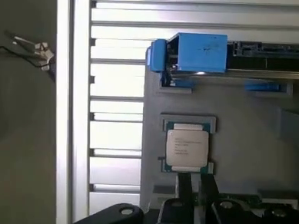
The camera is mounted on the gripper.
1. What is the distance between the camera and the fixture at x=246, y=133?
approx. 0.312m
2. Checking: how far is the hard drive at x=262, y=58 from the cpu at x=187, y=145?
approx. 0.159m
3. Checking: how far is the spot at pixel x=260, y=159 from my camera right now?
approx. 0.313m
